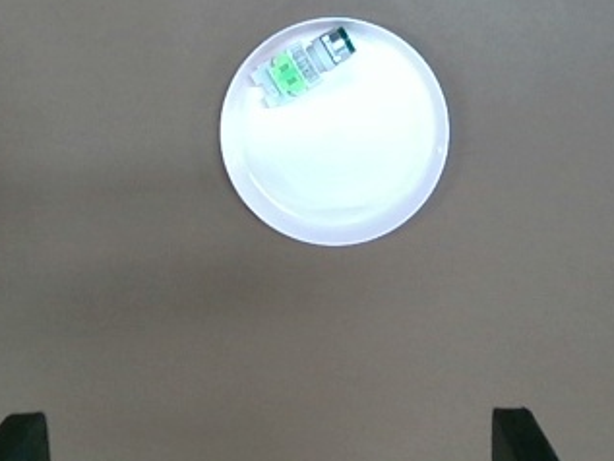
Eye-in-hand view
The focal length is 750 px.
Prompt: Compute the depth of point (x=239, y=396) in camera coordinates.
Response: 66.7 cm or so.

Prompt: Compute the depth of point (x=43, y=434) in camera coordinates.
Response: 16.2 cm or so.

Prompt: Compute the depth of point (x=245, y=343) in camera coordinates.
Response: 65.7 cm or so.

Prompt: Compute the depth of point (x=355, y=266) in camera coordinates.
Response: 63.8 cm or so.

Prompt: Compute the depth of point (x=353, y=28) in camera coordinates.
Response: 58.1 cm or so.

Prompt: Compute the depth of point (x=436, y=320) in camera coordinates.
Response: 64.5 cm or so.

